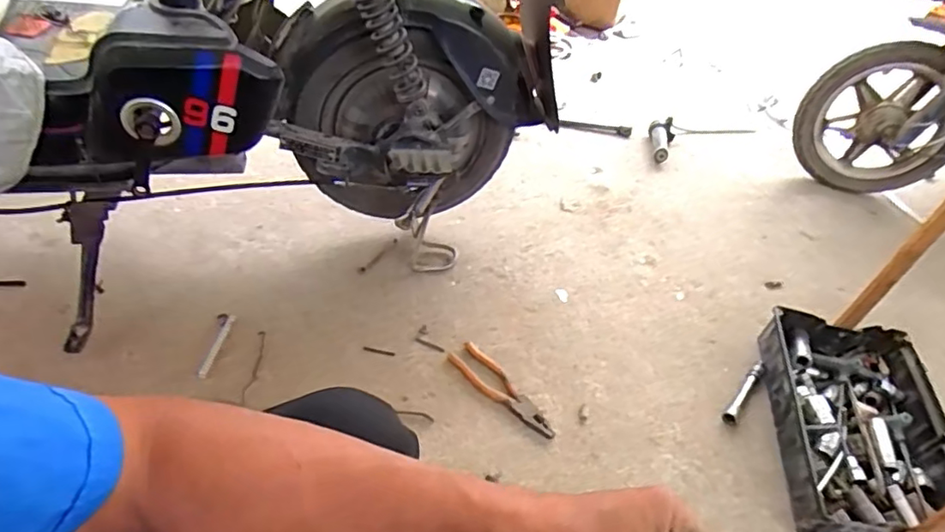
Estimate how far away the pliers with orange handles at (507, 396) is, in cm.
84.1
